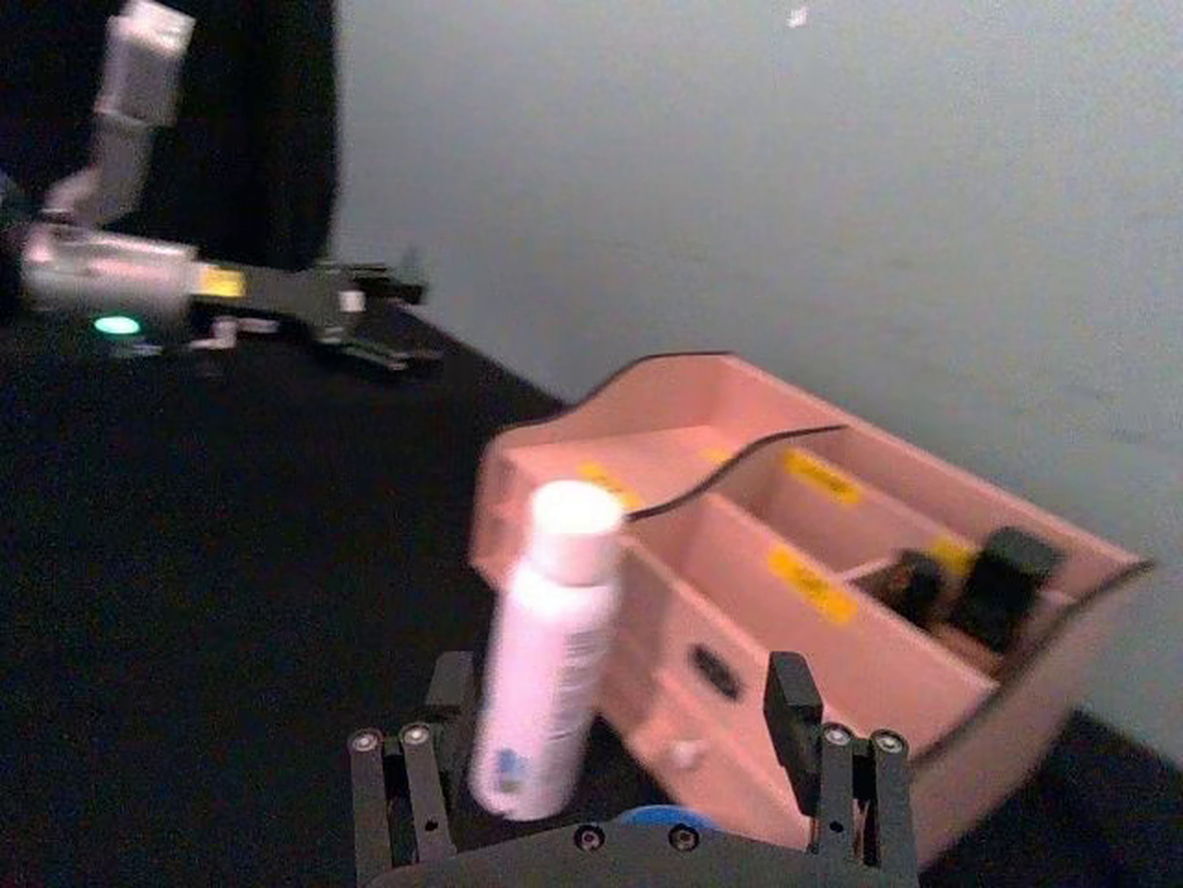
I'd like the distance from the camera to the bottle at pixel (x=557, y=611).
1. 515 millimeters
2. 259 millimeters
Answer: 2
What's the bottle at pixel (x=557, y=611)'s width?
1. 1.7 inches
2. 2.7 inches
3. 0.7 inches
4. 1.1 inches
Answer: 1
